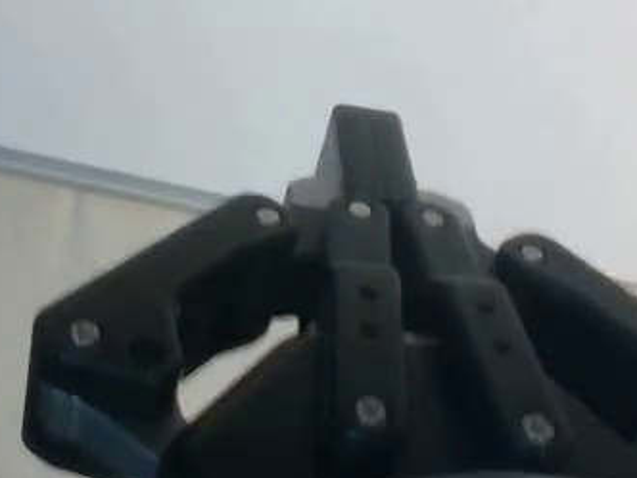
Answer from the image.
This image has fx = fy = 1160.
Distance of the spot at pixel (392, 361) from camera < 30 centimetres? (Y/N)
Y.

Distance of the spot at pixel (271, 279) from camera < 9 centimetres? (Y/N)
N.

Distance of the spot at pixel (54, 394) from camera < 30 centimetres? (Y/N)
Y.

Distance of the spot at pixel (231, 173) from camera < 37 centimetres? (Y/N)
N.

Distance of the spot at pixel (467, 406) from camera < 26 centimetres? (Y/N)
Y.

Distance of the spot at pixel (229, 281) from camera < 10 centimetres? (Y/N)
N.

